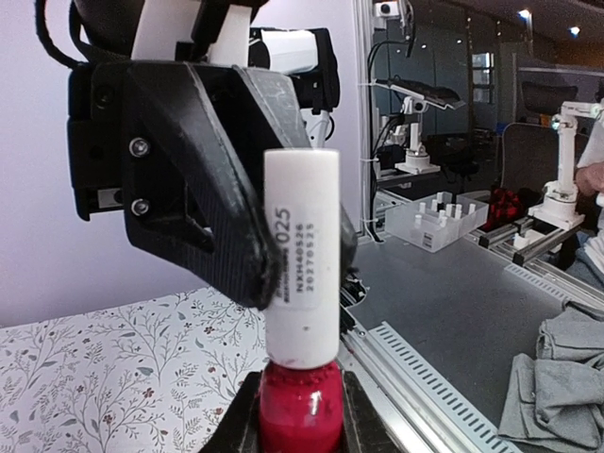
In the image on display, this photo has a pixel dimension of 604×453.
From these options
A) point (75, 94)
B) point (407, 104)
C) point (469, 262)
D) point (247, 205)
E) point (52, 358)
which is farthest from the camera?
point (407, 104)

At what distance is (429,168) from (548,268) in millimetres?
801

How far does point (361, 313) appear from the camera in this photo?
21.29 inches

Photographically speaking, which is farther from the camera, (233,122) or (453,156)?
(453,156)

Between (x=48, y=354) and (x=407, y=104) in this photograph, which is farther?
(x=407, y=104)

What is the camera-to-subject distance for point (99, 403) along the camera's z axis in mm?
362

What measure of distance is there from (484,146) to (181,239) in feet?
16.04

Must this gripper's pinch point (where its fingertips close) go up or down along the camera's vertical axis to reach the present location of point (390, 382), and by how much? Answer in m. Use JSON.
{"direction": "down", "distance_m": 0.166}

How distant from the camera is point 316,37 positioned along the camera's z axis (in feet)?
1.25

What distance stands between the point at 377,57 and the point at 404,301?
0.54 meters

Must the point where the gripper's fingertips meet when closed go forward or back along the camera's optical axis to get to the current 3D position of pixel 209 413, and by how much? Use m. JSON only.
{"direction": "forward", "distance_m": 0.269}

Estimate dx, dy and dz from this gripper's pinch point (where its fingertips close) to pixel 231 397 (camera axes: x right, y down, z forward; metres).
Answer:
(-0.092, 0.187, 0.295)

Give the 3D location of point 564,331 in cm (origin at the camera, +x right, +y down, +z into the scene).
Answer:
(40.7, 16.7, 35.6)

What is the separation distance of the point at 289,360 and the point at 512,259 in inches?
30.39

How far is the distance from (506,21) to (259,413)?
17.804 feet

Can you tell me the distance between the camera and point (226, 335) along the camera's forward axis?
1.685 ft

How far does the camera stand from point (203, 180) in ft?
0.22

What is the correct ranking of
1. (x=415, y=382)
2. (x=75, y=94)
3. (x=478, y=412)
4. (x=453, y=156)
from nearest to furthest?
(x=75, y=94)
(x=478, y=412)
(x=415, y=382)
(x=453, y=156)

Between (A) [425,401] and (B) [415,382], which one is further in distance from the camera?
(B) [415,382]

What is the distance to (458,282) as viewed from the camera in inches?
23.35

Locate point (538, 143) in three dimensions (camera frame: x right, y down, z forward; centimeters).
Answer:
(115.8, -37.9, 123.0)

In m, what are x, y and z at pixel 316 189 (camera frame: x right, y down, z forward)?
(0.003, -0.006, 0.058)

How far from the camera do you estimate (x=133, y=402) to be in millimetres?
372

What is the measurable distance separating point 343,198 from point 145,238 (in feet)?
2.33

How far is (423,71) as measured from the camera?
12.001 ft

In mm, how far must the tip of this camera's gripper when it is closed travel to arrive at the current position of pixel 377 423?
37

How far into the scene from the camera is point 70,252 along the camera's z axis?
57.6 cm
